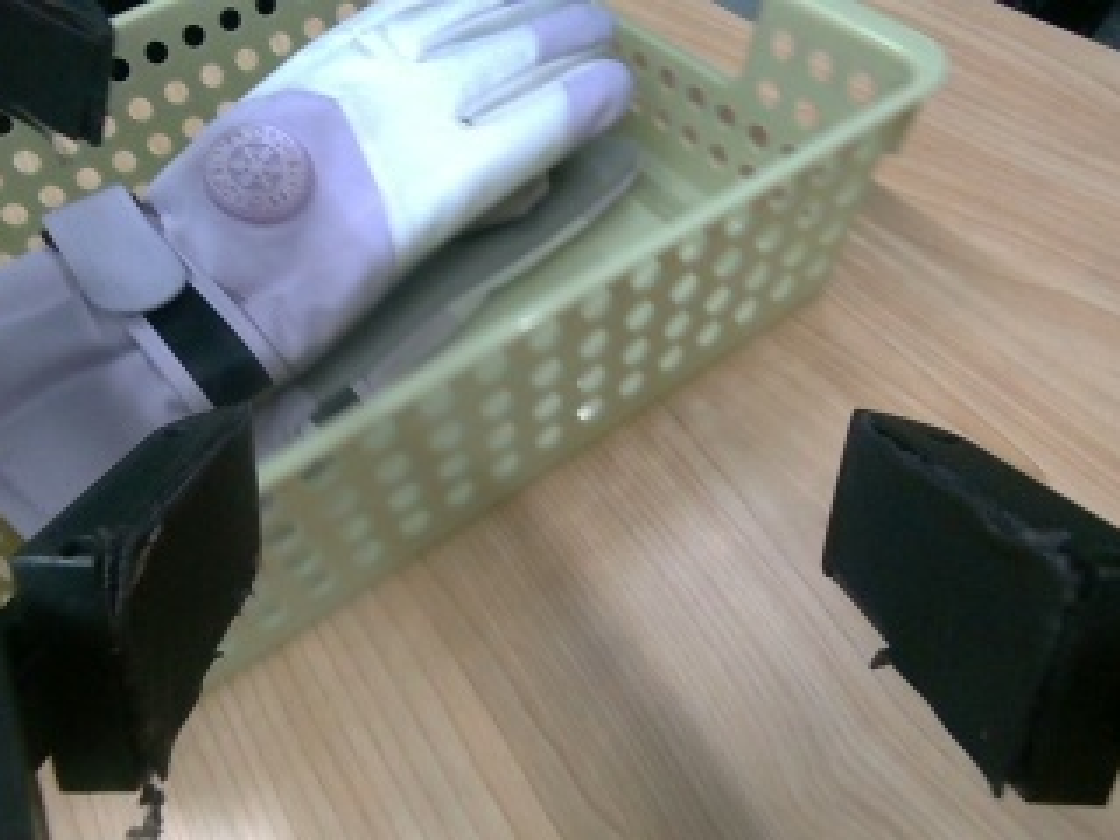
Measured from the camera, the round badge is 0.218 meters away.
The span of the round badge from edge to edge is 0.029 meters.
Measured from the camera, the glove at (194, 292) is 0.203 meters away.
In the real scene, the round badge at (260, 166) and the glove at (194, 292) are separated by 0.044 meters, point to point.
